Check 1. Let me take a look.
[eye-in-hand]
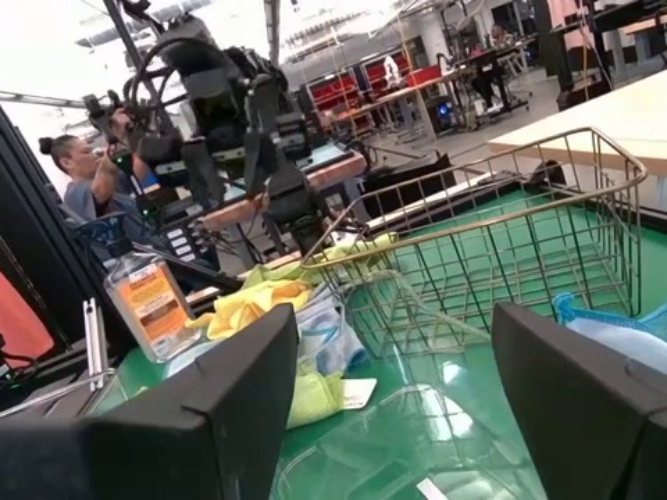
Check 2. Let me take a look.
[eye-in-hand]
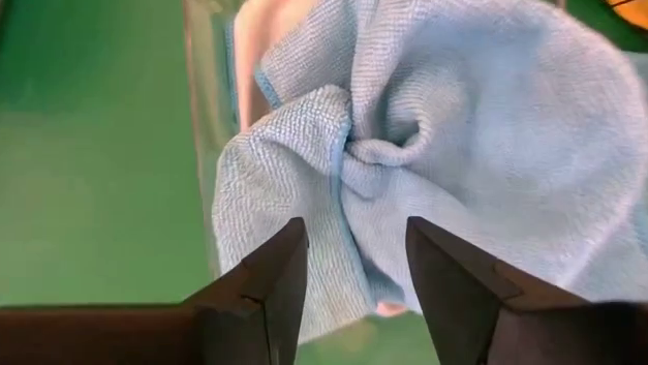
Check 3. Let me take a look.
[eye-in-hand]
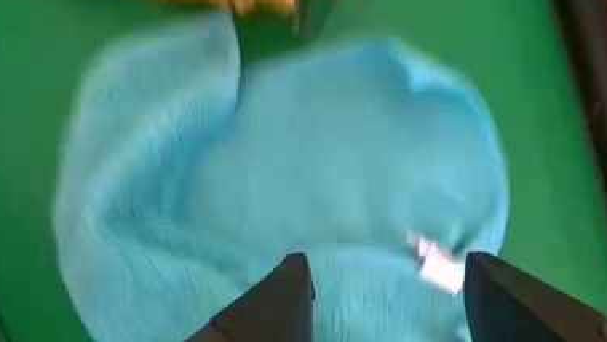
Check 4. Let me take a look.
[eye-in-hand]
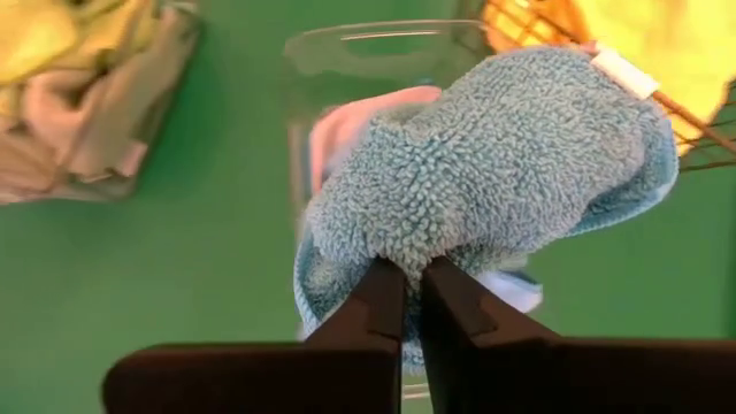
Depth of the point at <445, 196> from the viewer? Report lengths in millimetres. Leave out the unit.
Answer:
98
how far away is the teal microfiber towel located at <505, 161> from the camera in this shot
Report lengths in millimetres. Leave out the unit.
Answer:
104
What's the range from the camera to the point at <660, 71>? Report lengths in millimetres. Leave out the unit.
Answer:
321
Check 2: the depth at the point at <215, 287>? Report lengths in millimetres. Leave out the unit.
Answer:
63
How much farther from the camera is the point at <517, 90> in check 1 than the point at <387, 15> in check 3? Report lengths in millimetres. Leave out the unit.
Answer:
4836
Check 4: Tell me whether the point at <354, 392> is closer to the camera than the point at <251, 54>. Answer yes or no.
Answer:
Yes
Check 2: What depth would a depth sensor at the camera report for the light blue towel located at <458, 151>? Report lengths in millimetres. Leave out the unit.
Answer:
162
